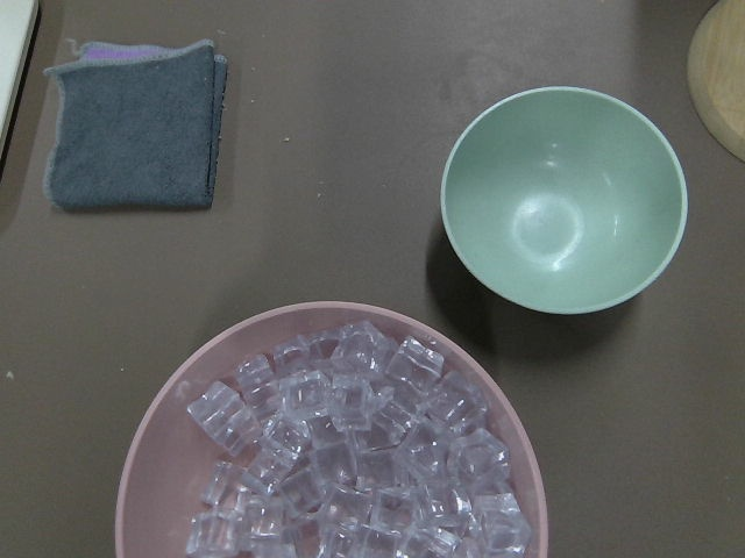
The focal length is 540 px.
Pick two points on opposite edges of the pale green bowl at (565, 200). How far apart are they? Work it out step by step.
True size ≈ 13.4 cm
Opposite edges: (441, 200), (686, 200)
Size in the image = 686 − 441 = 245 px
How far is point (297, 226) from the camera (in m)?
0.38
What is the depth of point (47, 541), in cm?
35.2
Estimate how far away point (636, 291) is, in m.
0.29
